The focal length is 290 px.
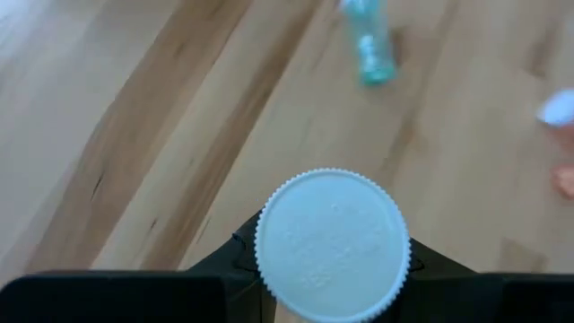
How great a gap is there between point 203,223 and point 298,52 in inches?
5.20

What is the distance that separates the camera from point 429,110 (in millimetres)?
205

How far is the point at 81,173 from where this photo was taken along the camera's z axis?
0.174 m

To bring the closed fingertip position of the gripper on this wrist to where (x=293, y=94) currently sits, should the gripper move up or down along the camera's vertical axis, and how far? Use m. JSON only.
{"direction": "up", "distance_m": 0.066}

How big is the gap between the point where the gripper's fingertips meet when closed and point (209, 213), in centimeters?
9.0

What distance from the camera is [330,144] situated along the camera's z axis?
0.635ft

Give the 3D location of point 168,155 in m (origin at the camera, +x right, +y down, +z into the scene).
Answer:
(-0.076, -0.005, 0.182)

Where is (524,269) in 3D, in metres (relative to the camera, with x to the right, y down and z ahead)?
(0.155, 0.070, 0.190)

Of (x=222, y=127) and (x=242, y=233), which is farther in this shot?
(x=222, y=127)

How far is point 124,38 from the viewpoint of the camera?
194 mm

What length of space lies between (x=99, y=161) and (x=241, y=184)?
8.8 cm

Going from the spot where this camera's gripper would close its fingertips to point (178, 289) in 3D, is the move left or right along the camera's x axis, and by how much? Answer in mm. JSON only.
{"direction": "left", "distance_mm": 23}

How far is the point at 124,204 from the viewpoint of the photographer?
17.3cm

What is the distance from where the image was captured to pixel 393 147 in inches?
7.78

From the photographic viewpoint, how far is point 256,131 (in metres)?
0.191

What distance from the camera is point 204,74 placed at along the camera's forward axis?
19.5 centimetres

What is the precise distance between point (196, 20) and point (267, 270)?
197 mm

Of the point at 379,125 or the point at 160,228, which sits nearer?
the point at 160,228

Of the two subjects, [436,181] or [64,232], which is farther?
[436,181]

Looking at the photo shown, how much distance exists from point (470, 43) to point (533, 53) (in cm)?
5.2

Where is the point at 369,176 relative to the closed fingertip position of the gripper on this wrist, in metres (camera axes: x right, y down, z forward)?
(0.043, -0.011, 0.082)

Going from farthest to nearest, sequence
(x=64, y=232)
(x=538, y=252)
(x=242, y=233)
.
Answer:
(x=538, y=252), (x=64, y=232), (x=242, y=233)

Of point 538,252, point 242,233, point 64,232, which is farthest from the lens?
point 538,252

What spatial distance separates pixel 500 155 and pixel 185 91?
0.223m

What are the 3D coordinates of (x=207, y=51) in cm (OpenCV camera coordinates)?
(-5.6, -7.7, 19.8)

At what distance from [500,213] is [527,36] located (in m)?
0.145

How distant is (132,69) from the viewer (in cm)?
19.0
